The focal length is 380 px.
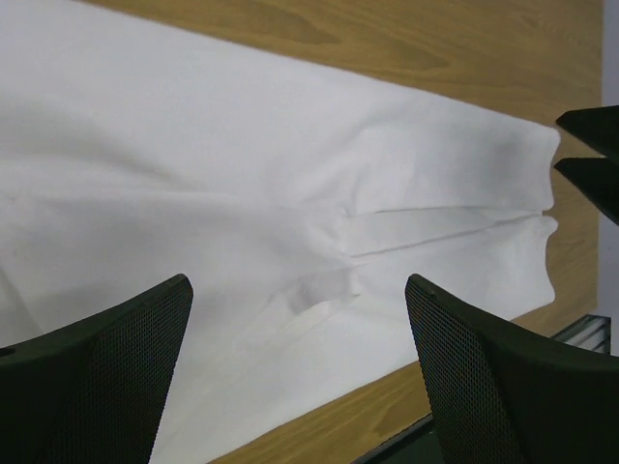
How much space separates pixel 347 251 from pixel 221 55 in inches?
5.85

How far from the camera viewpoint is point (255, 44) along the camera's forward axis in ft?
0.737

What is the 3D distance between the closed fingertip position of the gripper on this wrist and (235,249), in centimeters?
7.9

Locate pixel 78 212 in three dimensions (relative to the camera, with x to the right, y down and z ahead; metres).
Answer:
(-0.106, -0.011, 0.171)

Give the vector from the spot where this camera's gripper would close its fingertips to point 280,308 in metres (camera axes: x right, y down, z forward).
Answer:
(-0.014, 0.027, 0.089)

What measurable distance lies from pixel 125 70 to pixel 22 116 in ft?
0.161

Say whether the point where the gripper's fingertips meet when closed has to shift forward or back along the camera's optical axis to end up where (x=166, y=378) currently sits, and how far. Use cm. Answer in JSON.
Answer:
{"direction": "back", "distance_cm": 2.4}

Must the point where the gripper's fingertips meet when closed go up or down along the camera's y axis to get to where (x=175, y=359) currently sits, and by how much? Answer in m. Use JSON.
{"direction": "down", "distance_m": 0.025}

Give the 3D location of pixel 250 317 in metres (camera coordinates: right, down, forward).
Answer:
(-0.036, 0.048, 0.226)

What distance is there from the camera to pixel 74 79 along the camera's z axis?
167mm

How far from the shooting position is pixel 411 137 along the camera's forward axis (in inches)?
12.30

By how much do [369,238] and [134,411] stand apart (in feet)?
0.688

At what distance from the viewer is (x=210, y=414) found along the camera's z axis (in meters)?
0.214

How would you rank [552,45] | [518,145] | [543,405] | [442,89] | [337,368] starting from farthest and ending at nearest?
[552,45]
[518,145]
[442,89]
[337,368]
[543,405]

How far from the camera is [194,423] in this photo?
209 millimetres

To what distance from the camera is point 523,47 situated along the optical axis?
43.2 cm

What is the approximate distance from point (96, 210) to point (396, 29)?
0.847 ft

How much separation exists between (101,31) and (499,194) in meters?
0.387

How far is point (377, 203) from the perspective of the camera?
29.1 centimetres

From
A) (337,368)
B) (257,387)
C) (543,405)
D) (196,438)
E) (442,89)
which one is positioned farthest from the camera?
(442,89)

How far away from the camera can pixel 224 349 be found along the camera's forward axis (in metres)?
0.217

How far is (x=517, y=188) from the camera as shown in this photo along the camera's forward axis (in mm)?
437

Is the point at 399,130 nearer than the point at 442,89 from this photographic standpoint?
Yes

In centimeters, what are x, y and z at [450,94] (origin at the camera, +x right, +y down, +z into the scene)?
(12.8, -13.1, 34.7)

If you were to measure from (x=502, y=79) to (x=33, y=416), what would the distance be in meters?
0.469

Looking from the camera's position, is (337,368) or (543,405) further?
(337,368)

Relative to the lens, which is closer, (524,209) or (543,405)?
(543,405)
